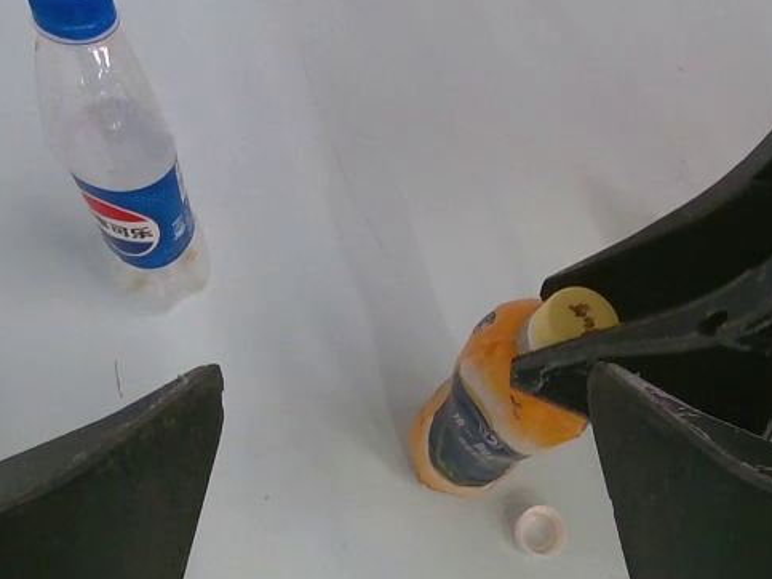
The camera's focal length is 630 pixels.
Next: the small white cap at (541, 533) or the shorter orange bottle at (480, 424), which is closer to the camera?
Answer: the shorter orange bottle
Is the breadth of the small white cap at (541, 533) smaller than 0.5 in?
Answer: no
